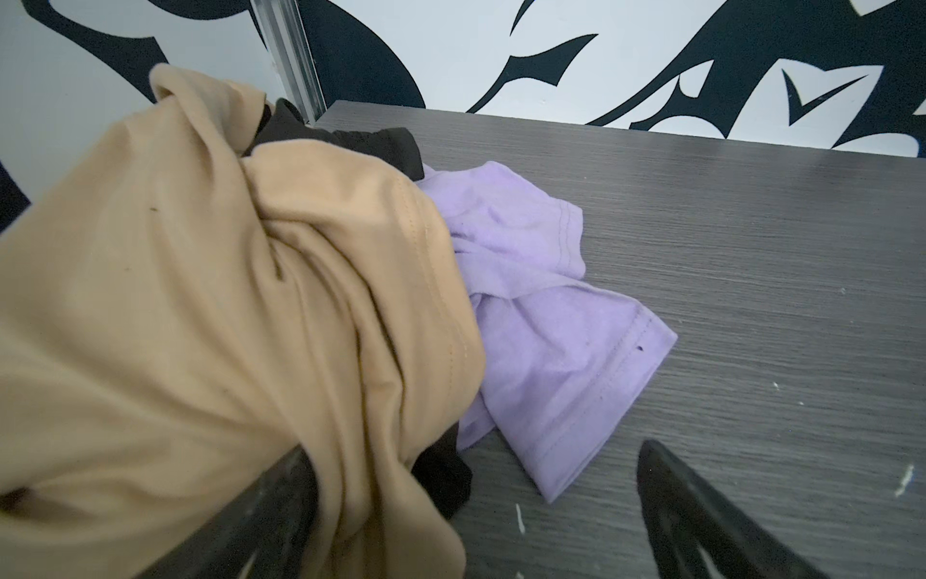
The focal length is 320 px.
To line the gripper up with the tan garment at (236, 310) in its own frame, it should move 0.06m to the left and 0.04m up.
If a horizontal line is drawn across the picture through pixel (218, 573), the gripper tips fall above it.
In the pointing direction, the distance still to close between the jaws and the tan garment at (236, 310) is 0.01m.
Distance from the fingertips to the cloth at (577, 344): 0.09m.
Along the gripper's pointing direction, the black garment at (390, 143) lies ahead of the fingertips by 0.15m.
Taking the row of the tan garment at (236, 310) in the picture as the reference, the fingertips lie below it.
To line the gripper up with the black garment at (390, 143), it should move 0.05m to the left and 0.07m up.
